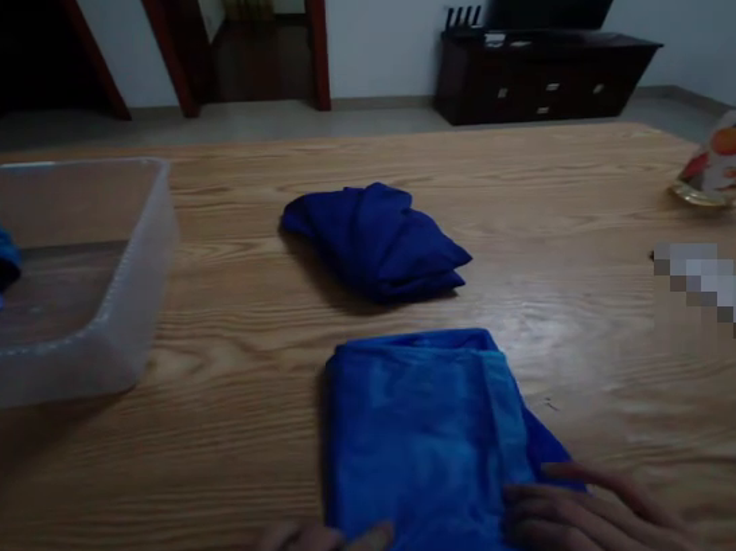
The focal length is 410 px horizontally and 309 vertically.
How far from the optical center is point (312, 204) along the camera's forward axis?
0.492 metres

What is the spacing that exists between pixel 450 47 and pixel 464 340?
95.37 inches

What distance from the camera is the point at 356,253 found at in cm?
44.0

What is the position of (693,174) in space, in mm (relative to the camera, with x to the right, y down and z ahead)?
(478, -196, 588)

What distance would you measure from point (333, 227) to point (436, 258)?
0.123m

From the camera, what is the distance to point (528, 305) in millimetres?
462

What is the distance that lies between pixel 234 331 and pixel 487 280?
0.283 m

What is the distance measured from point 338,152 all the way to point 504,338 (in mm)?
518

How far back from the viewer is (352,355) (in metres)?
0.360

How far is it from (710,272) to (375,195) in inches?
16.12

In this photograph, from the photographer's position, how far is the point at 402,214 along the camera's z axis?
482 mm

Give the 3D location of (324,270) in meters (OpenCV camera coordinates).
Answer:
(-0.049, -0.008, 0.474)

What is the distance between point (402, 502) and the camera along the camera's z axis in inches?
12.87

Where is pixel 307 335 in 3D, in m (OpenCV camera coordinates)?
(-0.059, 0.074, 0.426)

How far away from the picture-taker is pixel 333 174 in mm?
664

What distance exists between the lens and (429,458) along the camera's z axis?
343mm

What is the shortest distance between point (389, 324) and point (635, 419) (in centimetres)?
22.4

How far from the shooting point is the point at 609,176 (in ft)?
2.191
